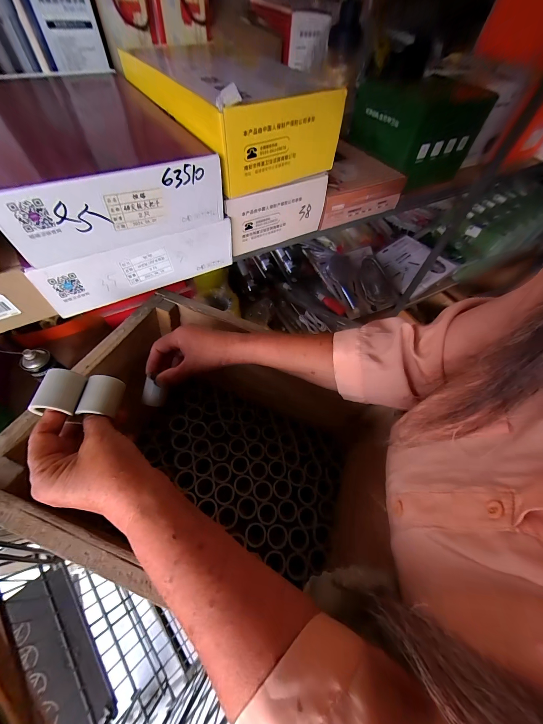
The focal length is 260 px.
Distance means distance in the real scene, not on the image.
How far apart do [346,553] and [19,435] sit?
1.414 ft

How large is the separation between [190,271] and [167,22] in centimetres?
67.1

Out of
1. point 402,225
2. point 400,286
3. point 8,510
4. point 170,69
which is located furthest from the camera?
point 402,225

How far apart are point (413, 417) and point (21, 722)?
1.658ft

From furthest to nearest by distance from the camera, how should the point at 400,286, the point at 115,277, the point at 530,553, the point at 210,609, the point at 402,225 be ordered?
1. the point at 402,225
2. the point at 400,286
3. the point at 115,277
4. the point at 210,609
5. the point at 530,553

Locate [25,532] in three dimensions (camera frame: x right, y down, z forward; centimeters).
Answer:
(-19.2, 13.3, 20.6)

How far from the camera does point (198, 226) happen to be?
33.2cm

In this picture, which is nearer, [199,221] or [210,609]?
[210,609]

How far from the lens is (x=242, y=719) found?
14.0 centimetres

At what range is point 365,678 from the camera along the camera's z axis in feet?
0.509

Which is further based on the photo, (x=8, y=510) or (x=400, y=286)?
(x=400, y=286)

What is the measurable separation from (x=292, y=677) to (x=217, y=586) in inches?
2.34

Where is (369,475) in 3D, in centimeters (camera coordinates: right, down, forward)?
(17.0, 19.8, 46.1)

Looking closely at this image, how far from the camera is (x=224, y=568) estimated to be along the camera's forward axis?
6.88 inches

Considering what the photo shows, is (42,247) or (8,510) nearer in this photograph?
(8,510)

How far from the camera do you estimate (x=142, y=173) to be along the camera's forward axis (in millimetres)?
261

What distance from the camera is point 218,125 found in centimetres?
28.1

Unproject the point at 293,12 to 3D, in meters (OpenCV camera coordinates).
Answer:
(0.050, -0.796, 0.604)

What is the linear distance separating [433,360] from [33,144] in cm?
80.8

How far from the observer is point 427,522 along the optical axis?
0.195 meters

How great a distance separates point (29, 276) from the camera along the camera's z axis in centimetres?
27.8

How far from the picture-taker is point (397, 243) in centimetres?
121.2

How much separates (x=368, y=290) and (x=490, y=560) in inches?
39.99
